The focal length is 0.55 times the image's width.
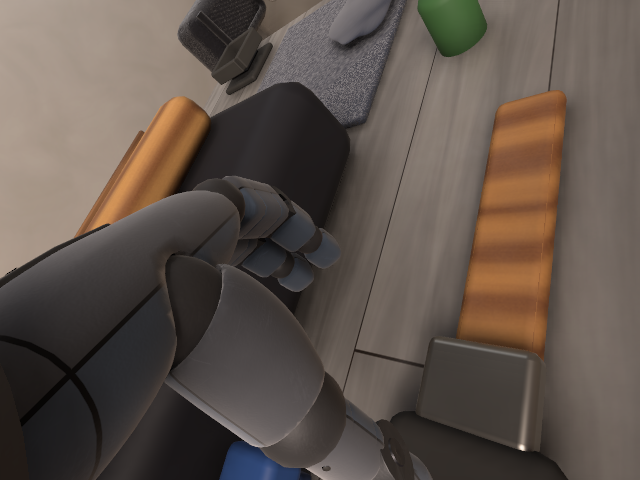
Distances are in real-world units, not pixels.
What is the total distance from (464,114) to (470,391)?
256 millimetres

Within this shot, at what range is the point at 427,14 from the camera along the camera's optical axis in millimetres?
362

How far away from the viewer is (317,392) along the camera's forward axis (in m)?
0.080

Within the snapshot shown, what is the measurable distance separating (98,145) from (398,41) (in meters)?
2.059

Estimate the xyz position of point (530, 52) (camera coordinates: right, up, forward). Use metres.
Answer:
(0.189, 0.168, 0.326)

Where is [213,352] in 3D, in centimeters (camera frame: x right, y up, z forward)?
(-2.0, -2.1, 6.8)

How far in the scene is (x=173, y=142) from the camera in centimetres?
36.8

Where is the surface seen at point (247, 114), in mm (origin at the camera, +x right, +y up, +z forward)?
(-73, 126, 364)

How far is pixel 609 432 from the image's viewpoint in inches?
7.03

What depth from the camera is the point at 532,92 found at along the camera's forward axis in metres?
0.304

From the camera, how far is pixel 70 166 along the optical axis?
75.76 inches

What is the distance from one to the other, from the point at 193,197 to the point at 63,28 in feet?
8.233

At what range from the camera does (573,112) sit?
27.1 centimetres

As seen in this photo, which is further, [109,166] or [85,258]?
[109,166]

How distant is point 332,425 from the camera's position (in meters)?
0.081

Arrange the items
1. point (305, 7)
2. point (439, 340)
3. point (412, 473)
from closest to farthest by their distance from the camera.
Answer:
point (412, 473) < point (439, 340) < point (305, 7)

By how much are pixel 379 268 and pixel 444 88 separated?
0.677 feet

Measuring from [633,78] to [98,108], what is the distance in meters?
2.378

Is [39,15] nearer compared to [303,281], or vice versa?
[303,281]

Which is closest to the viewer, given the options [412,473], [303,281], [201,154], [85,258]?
[85,258]

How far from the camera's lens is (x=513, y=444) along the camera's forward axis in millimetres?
168

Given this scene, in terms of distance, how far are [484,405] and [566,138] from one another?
0.203 meters

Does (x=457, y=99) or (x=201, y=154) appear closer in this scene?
(x=457, y=99)
